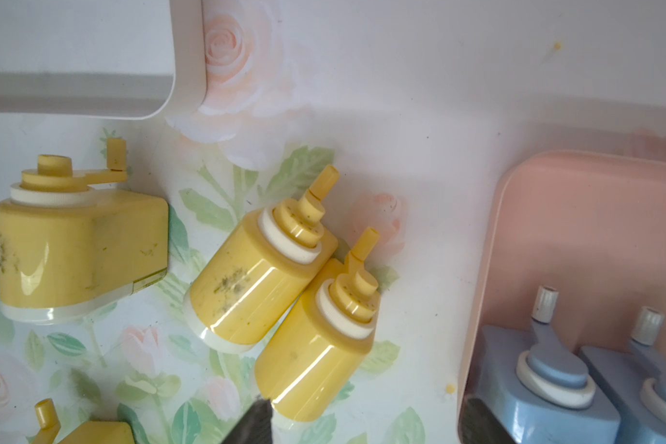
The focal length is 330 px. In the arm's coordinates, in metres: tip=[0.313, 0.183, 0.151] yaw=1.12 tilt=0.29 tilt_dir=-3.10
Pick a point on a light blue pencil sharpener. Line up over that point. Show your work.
Light blue pencil sharpener: at (544, 398)
Going straight down, the gripper lands at: (396, 259)
Offset right in the image ~ 0.076 m
Offset up in the image ~ -0.039 m
Image right, in the arm's axes = (cos(yaw), sin(yaw)) = (cos(1.12), sin(1.12)) = (0.436, 0.900)
Image up, in the arm's axes = (-sin(yaw), cos(yaw)) = (-0.900, 0.436)
Move = offset right * image right + offset up * image up = 0.076 * (0.436, 0.900) + (-0.039) * (-0.900, 0.436) = (0.068, 0.051) m
Target = tip + move = (0.313, 0.183) + (0.068, 0.051) = (0.381, 0.234) m
Distance to move = sqrt(0.068**2 + 0.051**2) = 0.085 m
Lined up before the move (within 0.02 m)? 0.085 >= 0.02, so no
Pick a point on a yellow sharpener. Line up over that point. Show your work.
Yellow sharpener: at (80, 239)
Going straight down, the gripper lands at: (396, 259)
Offset right in the image ~ -0.172 m
Offset up in the image ~ 0.023 m
Image right, in the arm's axes = (cos(yaw), sin(yaw)) = (cos(1.12), sin(1.12)) = (0.436, 0.900)
Image up, in the arm's axes = (-sin(yaw), cos(yaw)) = (-0.900, 0.436)
Move = offset right * image right + offset up * image up = -0.172 * (0.436, 0.900) + 0.023 * (-0.900, 0.436) = (-0.096, -0.145) m
Target = tip + move = (0.313, 0.183) + (-0.096, -0.145) = (0.217, 0.038) m
Distance to move = sqrt((-0.096)**2 + (-0.145)**2) = 0.174 m
Lined up before the move (within 0.02 m)? 0.174 >= 0.02, so no
